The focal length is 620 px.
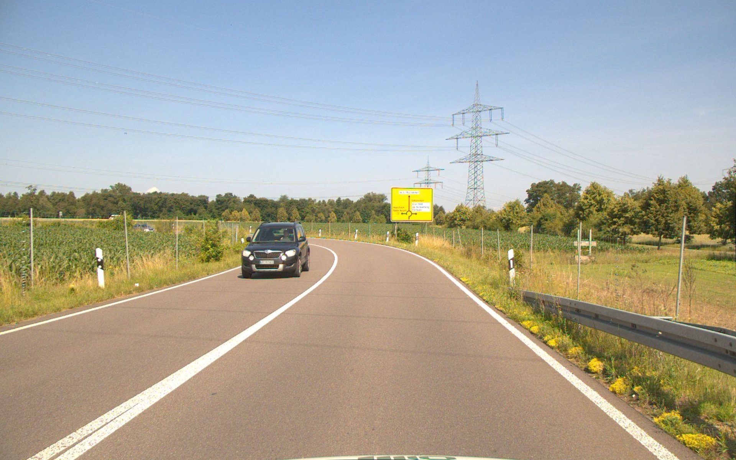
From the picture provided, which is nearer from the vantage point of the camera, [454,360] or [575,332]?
[454,360]

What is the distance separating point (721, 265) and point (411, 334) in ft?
114

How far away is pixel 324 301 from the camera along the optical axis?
12.7m

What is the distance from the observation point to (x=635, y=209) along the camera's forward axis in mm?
65616

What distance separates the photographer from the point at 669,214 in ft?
203

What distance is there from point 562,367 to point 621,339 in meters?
1.10

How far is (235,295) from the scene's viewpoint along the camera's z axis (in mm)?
14037

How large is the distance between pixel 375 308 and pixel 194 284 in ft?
23.5

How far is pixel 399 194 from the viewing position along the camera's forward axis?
49.7 meters

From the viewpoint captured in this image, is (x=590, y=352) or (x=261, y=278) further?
(x=261, y=278)

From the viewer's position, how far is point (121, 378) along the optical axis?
623 centimetres

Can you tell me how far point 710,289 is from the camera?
2652 cm

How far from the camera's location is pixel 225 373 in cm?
656

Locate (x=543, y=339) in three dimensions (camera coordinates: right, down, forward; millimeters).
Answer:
(2370, 1505, 8672)

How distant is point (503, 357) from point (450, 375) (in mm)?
1160

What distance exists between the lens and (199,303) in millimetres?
12335

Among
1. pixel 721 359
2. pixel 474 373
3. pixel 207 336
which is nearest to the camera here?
pixel 721 359

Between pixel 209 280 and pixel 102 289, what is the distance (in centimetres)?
419

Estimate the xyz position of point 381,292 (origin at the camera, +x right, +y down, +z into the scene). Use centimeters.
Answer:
(19, 146, 1434)

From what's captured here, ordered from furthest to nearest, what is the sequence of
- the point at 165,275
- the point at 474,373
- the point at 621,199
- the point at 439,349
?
1. the point at 621,199
2. the point at 165,275
3. the point at 439,349
4. the point at 474,373

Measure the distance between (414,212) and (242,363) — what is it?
43.4 m

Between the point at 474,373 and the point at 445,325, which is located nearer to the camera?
the point at 474,373

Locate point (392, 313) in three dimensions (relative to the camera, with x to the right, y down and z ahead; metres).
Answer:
(0.33, 1.48, 11.02)
